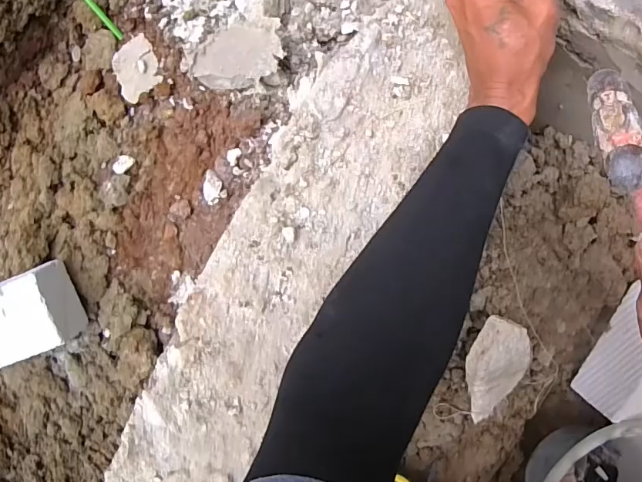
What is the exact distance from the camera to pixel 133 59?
0.56m

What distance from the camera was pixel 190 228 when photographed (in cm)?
54.4

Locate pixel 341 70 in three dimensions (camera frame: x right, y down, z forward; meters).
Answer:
(0.011, -0.135, 0.362)

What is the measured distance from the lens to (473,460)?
1.902 feet

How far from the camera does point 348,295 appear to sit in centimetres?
28.3

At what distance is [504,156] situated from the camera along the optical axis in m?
0.30

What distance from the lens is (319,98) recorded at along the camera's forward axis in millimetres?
366

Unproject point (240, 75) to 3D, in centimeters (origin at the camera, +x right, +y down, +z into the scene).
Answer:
(-9.6, -18.0, 50.1)

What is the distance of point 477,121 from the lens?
0.31 metres

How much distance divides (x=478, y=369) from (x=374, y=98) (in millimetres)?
311

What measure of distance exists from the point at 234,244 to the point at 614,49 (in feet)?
1.22

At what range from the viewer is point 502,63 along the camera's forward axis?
0.30 meters

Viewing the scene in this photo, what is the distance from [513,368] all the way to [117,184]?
53.5 centimetres

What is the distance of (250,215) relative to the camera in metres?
0.38

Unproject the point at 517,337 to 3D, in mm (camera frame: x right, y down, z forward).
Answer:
(218, 111, 494)
